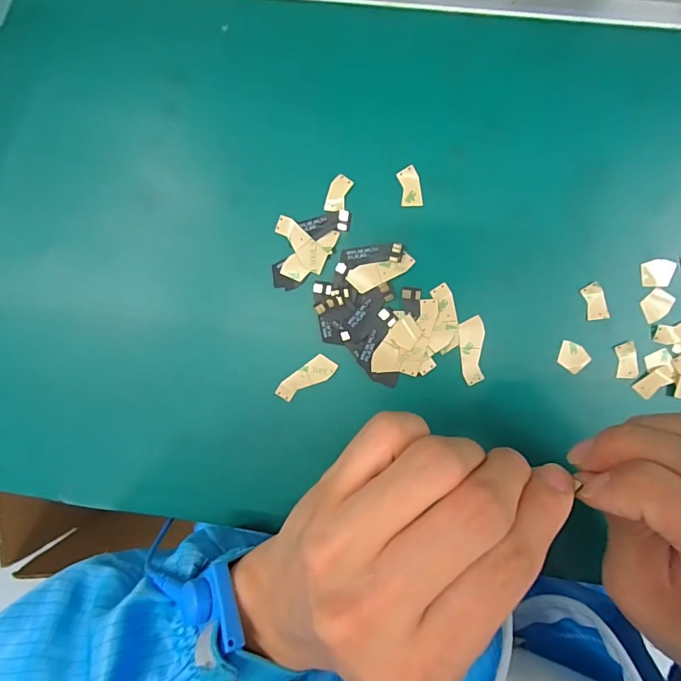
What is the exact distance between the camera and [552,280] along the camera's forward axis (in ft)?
0.770

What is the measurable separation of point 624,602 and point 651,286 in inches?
6.31

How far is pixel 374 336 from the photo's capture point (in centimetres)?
24.4

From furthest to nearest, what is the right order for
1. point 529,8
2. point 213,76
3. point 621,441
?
1. point 213,76
2. point 529,8
3. point 621,441

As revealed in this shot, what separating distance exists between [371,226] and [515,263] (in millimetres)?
82

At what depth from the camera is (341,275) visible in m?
0.246

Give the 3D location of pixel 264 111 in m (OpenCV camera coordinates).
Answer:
(-0.048, -0.148, 0.291)

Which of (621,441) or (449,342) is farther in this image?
(449,342)

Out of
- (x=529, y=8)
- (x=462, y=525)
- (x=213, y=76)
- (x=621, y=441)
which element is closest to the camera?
(x=462, y=525)

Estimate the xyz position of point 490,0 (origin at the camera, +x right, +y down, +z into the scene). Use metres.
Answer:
(0.080, -0.179, 0.234)

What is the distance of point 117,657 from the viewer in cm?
17.1

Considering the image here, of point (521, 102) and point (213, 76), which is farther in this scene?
point (213, 76)

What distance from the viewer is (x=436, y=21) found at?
239 mm

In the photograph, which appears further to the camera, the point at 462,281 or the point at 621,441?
the point at 462,281

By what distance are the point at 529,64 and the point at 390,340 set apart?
164mm

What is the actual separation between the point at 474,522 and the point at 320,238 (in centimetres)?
17.6

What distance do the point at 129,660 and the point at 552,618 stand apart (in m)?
0.202

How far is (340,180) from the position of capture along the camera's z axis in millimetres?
245

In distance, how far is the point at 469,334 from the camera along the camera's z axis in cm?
24.1

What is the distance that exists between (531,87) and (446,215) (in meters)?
0.080

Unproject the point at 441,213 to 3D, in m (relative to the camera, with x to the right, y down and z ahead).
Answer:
(0.056, -0.070, 0.241)

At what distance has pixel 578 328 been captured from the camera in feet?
0.770

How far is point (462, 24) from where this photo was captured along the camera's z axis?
9.34 inches
